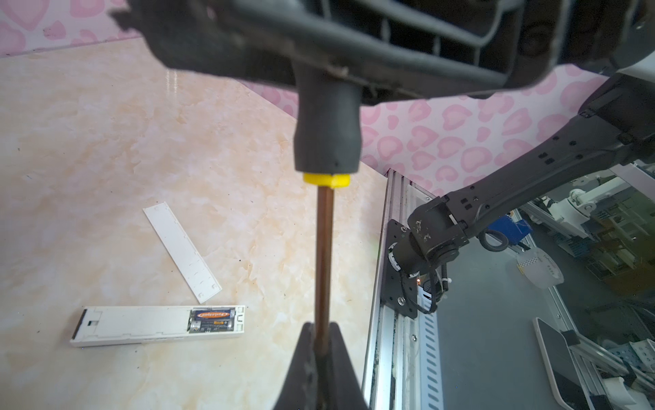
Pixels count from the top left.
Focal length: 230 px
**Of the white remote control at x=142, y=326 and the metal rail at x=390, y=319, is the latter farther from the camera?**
yep

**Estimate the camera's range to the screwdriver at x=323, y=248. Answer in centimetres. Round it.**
7 cm

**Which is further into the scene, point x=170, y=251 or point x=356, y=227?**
point x=356, y=227

